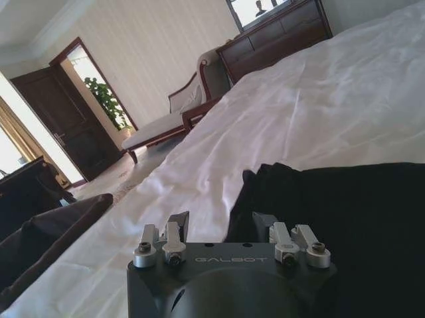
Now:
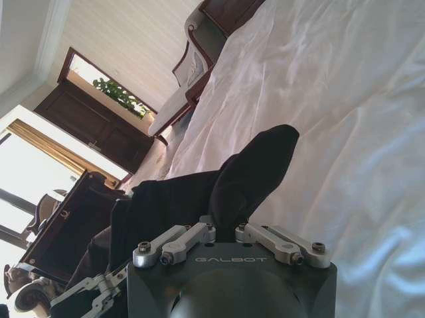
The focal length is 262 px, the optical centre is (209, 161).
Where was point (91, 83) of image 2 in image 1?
[82, 78]
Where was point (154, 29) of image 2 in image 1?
[167, 53]
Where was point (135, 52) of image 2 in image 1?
[140, 66]
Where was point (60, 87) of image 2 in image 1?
[49, 69]
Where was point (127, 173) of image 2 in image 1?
[81, 178]
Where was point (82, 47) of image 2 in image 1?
[90, 42]
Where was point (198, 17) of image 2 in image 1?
[213, 56]
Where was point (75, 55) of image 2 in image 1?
[79, 47]
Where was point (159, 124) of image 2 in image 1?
[136, 140]
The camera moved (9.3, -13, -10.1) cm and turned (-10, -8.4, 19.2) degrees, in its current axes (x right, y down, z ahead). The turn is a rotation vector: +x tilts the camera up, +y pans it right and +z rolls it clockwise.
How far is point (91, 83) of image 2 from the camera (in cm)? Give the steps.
Same point in image 1: (82, 78)
Lens distortion: small
Corrected for the turn = (82, 78) rotated by (10, 8.4, -19.2) degrees = (93, 74)
Parallax in y = 74 - 83 = -9 px, too small to triangulate
Depth by eye ~ 512.6 cm
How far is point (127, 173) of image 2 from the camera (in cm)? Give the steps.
Same point in image 1: (81, 178)
Lens distortion: small
Corrected for the turn = (81, 178) rotated by (10, 8.4, -19.2) degrees = (130, 166)
Parallax in y = 166 - 173 = -7 px, too small to triangulate
Depth by eye ~ 492.1 cm
